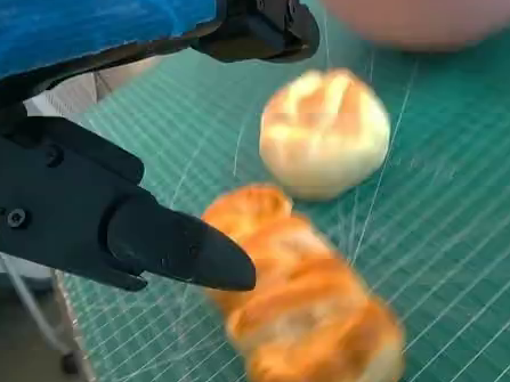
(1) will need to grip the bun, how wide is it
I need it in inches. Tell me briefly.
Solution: I'd estimate 3.0 in.
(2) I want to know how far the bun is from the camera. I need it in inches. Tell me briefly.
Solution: Somewhere near 9.7 in.
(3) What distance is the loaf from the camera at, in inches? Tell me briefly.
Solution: Roughly 6.5 in from the viewpoint.
